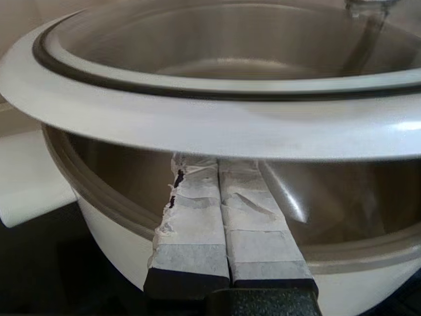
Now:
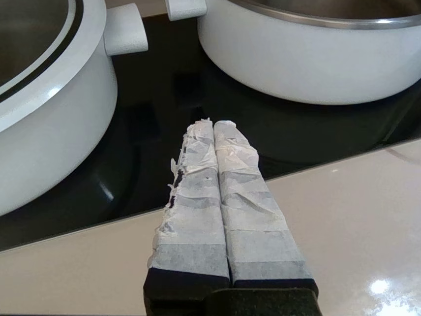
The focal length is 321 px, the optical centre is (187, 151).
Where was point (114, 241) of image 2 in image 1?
out of view
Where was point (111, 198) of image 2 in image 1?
out of view
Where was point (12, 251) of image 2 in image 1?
out of view
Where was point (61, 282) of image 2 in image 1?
out of view
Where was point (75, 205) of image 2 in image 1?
out of view
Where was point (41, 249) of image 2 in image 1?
out of view
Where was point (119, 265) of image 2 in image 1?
out of view
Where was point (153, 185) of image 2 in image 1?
out of view
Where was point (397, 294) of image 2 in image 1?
out of view
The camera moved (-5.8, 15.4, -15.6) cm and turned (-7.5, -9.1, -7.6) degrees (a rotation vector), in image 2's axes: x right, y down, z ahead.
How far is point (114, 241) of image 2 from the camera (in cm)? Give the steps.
In image 1: out of view, so can't triangulate
Depth by eye: about 28.5 cm
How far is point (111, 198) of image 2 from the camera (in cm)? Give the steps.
In image 1: out of view, so can't triangulate
Depth by eye: about 31.2 cm
